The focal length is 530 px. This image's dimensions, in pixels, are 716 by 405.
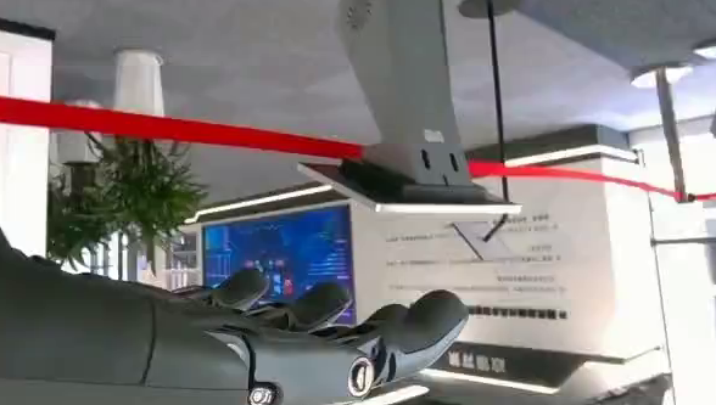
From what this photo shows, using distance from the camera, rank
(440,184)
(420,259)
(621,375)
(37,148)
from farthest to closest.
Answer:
1. (420,259)
2. (621,375)
3. (37,148)
4. (440,184)

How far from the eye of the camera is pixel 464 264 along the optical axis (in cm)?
574.2

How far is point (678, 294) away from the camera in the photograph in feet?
17.949

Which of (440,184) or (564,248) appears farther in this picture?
(564,248)

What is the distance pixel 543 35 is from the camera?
2.889m

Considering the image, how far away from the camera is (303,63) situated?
305.0 centimetres

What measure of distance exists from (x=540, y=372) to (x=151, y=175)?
4078 millimetres

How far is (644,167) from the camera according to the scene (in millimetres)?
5378

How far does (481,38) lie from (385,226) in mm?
3892

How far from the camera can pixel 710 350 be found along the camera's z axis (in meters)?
5.312

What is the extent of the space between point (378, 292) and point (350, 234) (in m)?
0.877

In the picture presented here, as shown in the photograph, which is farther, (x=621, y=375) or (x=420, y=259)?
(x=420, y=259)

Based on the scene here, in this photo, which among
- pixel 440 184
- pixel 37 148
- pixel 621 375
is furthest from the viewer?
pixel 621 375

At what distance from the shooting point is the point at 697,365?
5354mm

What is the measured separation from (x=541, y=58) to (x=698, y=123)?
2558 millimetres

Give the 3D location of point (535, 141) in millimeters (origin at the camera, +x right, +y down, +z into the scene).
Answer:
(1722, -602, 5327)

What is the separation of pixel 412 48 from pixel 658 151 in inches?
190.65

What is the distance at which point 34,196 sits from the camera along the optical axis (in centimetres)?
225.0

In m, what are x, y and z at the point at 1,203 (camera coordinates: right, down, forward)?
(-1.558, 0.007, 2.159)

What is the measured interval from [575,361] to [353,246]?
9.688 ft

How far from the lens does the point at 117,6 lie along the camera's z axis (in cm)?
219.6

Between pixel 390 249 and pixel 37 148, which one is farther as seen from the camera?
pixel 390 249

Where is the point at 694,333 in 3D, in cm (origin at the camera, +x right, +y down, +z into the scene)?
(321.5, 126.1, 538.1)
